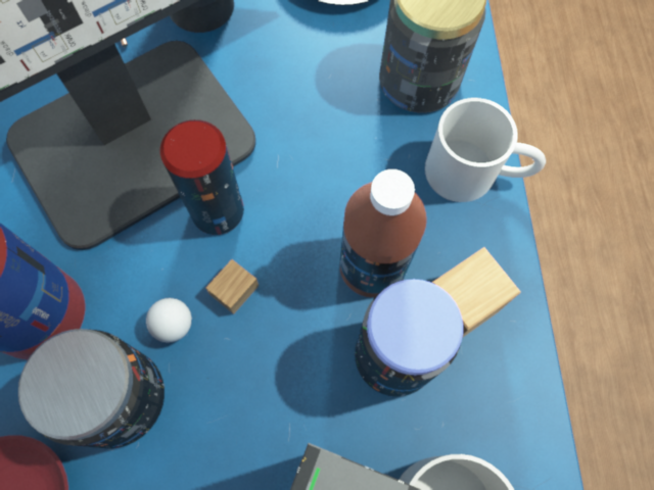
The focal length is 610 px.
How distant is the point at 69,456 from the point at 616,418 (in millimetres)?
1122

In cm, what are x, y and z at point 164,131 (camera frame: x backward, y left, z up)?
(-63.5, 16.9, 11.8)

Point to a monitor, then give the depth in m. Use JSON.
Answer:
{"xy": [128, 137], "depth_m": 0.632}

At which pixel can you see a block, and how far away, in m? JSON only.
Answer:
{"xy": [478, 289], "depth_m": 0.513}

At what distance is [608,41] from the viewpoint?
5.253 feet

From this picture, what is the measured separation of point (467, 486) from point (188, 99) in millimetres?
466

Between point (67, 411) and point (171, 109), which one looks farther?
point (171, 109)

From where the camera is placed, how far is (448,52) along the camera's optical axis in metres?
0.56

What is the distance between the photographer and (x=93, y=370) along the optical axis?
1.493 ft

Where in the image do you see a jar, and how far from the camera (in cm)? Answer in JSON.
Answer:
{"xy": [408, 337], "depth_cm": 43.8}

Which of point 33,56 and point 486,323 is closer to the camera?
point 33,56

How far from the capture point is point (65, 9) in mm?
456

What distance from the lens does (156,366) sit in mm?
554

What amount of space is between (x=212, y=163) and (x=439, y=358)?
0.23m

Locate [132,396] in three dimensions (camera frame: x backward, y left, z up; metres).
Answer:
(-0.465, 0.148, -0.115)

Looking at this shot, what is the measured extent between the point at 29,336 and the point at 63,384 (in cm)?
7.9

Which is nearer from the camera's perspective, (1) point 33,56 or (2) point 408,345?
(2) point 408,345

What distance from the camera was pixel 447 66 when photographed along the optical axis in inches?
22.78

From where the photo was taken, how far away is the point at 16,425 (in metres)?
0.54

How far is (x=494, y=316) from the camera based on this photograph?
0.58 metres
